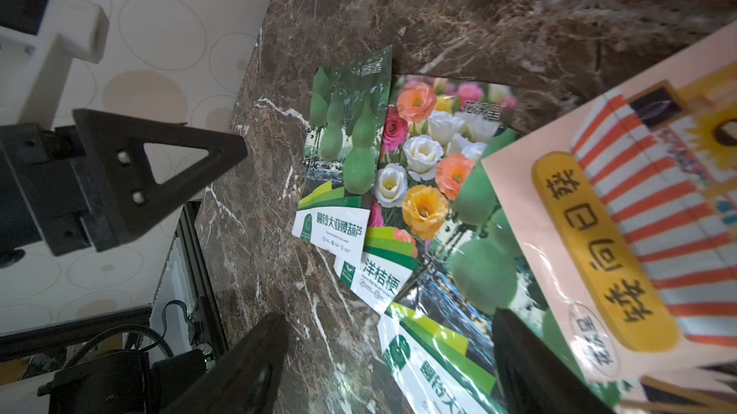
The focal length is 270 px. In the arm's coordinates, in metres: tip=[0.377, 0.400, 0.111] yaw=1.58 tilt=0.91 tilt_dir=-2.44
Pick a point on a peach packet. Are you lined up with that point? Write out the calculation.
Peach packet: pixel (658, 223)
Where the gripper would land, going straight down: (486, 284)
Offset right in the picture ≈ 0.079 m
Offset up in the picture ≈ 0.033 m
Picture right, in the arm's axes = (cos(yaw), sin(yaw)) = (cos(1.58), sin(1.58)) = (-0.009, 1.000)
Picture up, in the arm's axes = (-sin(yaw), cos(yaw)) = (-1.000, -0.009)
Move = offset right × picture right + offset up × picture up = 0.079 × (-0.009, 1.000) + 0.033 × (-1.000, -0.009) = (-0.034, 0.079) m
Target = tip + move = (0.377, 0.400) + (-0.034, 0.079) = (0.343, 0.479) m
Distance to move = √((-0.034)² + 0.079²) = 0.086 m
Lined up (within 0.02 m)? 0.086 ≥ 0.02, so no
